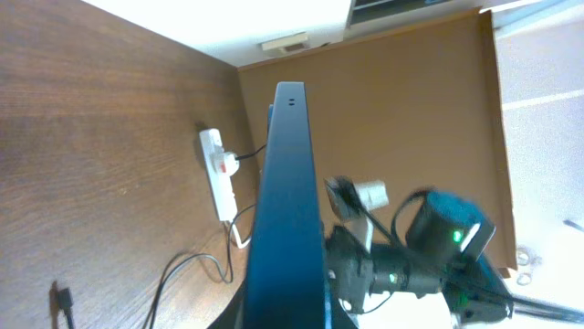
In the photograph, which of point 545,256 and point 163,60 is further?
point 545,256

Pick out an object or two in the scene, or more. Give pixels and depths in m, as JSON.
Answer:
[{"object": "socket", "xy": [217, 172], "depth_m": 0.640}]

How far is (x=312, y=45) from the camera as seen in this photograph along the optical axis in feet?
2.986

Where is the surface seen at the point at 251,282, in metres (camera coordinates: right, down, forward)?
(-0.010, 0.027, 0.069)

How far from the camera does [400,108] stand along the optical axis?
37.28 inches

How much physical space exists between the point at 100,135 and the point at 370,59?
808 mm

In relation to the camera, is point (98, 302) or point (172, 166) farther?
point (172, 166)

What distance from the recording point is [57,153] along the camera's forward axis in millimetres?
307

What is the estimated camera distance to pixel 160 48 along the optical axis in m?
0.539

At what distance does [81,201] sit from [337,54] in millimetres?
833

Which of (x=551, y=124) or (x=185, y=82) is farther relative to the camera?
(x=551, y=124)

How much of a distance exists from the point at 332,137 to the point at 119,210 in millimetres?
731

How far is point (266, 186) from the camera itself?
9.4 cm

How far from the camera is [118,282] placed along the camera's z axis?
0.353 m

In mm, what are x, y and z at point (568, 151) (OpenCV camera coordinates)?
(2314, -118, 2463)

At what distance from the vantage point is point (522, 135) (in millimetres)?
2498

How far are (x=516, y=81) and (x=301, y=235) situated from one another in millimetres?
3031

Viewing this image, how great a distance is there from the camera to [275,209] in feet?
0.286
